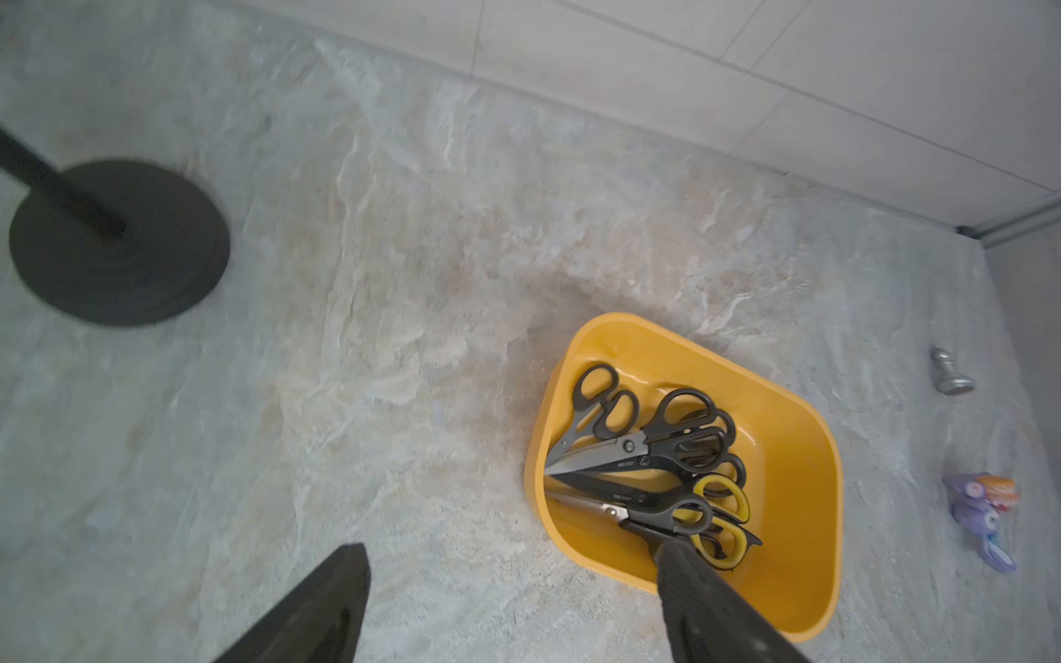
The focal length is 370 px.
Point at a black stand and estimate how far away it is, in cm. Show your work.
Location: (119, 233)
Endpoints: (84, 319), (122, 159)
Apparent size = √((122 - 84)² + (319 - 159)²) = 164 px
Physical size ≈ 10.3 cm
Distance = focal length · physical size / apparent size = 370 · 10.3 / 164 = 23.2 cm
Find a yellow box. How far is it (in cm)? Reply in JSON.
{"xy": [786, 578], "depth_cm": 28.6}
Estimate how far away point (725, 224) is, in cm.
40.0
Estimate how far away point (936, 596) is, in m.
0.36
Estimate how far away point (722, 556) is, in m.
0.30
